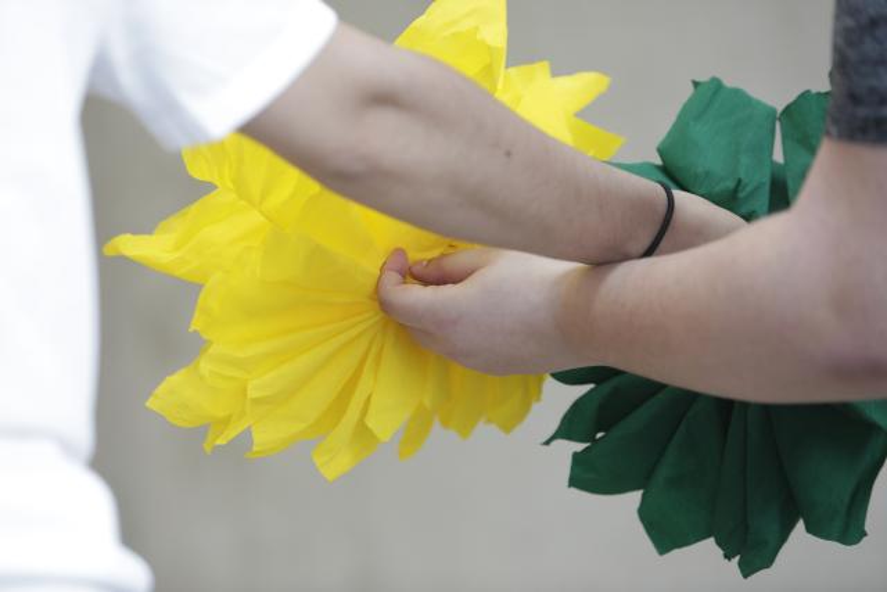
<question>What's the depth to the point at column 767, row 282? Measure in centimeters. A rough figure will do. Format: JSON</question>
<answer>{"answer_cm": 136}</answer>
<question>What's the depth to the yellow paper petal at column 197, row 239? Measure in centimeters. A rough figure will do. Format: JSON</question>
<answer>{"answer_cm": 171}</answer>
<question>What's the depth to the black bracelet? Measure in centimeters. A rough figure will do. Format: JSON</question>
<answer>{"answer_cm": 157}</answer>
<question>What's the depth to the point at column 545, row 207? Measure in centimeters. A rough figure will do. Format: JSON</question>
<answer>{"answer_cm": 143}</answer>
<question>What's the depth to the point at column 491, row 15? Measure in centimeters. A rough figure will do. Format: JSON</question>
<answer>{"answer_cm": 173}</answer>
<question>What's the depth to the point at column 373, row 234? Measure in centimeters. A rough figure will do. Format: JSON</question>
<answer>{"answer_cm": 173}</answer>
